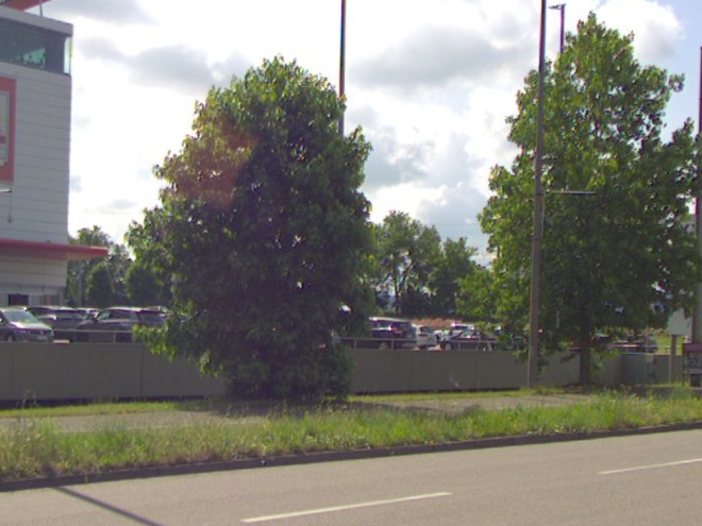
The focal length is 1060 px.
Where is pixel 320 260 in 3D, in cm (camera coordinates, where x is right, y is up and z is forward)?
(-61, 4, 2022)

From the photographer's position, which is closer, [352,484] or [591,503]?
[591,503]

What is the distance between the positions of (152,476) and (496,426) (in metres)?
7.08

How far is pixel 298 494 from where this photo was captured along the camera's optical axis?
10031mm

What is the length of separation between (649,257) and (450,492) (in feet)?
65.5

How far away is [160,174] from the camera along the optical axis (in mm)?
21648

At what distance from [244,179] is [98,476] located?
1053 cm

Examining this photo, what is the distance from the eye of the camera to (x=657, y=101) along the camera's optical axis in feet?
103

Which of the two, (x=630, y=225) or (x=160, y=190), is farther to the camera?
(x=630, y=225)

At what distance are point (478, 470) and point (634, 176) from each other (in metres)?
19.4

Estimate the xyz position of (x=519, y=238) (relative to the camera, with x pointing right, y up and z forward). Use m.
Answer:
(4.52, 0.62, 30.30)

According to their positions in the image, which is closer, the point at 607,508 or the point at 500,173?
the point at 607,508

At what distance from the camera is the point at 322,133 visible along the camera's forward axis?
20368 millimetres

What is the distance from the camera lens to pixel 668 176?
98.1ft

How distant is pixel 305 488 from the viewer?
10.6 m

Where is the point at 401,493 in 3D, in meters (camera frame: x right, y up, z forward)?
(0.47, -2.17, 10.41)

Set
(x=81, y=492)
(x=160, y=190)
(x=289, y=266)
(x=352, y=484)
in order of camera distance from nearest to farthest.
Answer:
(x=81, y=492)
(x=352, y=484)
(x=289, y=266)
(x=160, y=190)

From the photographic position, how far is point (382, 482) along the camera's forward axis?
11226mm

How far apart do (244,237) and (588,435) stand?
24.0ft

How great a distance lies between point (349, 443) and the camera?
1401cm

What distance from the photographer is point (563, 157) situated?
3008 centimetres

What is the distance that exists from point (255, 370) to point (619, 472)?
28.3 ft

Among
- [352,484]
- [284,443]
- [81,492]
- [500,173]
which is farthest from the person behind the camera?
[500,173]
